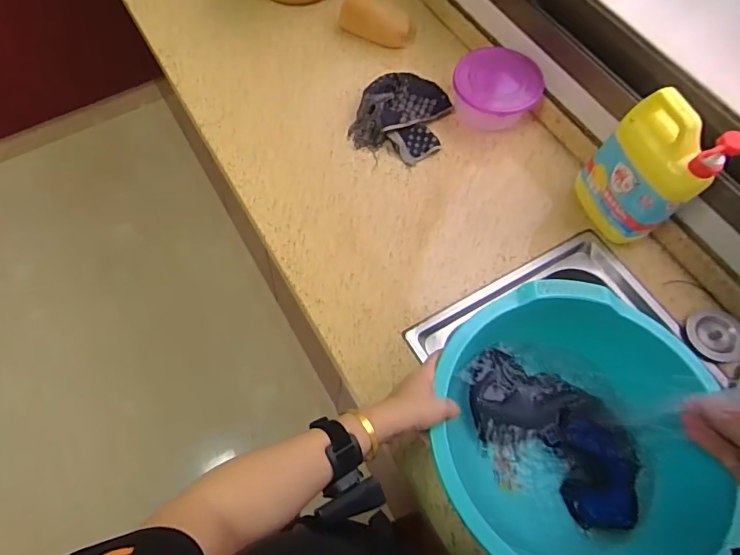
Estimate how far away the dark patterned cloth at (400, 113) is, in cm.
90.6
